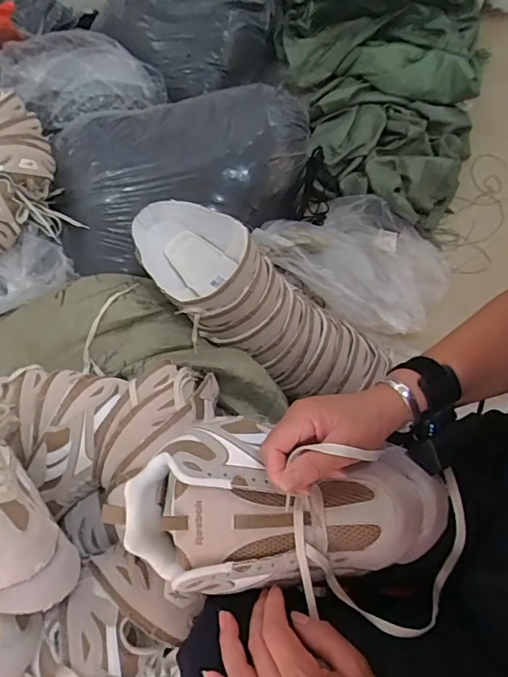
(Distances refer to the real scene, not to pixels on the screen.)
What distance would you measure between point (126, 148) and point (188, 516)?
0.862 meters

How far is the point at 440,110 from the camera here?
1.187 meters

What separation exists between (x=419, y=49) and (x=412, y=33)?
6.9 cm

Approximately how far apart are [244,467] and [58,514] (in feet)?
1.162

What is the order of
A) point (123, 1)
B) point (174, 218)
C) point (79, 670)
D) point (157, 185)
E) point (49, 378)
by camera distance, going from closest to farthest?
point (79, 670)
point (49, 378)
point (174, 218)
point (157, 185)
point (123, 1)

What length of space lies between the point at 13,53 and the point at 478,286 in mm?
1186

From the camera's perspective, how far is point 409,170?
1095mm

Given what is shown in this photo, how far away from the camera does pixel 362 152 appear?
1.142 metres

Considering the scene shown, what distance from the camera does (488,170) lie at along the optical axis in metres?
1.186

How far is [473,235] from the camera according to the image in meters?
1.100

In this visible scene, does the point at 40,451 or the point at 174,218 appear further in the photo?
the point at 174,218

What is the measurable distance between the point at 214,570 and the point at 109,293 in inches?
21.10

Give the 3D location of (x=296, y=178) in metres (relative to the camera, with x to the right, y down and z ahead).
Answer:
(0.094, -0.351, 1.060)

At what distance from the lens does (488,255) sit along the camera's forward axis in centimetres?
107.4

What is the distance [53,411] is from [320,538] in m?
0.369

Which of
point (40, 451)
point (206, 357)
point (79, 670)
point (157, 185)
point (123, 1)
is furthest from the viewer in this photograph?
point (123, 1)

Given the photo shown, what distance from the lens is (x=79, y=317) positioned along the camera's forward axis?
30.85 inches

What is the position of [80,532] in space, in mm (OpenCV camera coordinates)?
(-227, 255, 633)

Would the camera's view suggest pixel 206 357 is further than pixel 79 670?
Yes

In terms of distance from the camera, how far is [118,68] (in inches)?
45.39

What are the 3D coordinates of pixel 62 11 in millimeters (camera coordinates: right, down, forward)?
(-553, -941, 1389)

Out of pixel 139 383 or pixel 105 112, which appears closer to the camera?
pixel 139 383

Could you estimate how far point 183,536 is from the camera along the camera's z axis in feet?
1.291
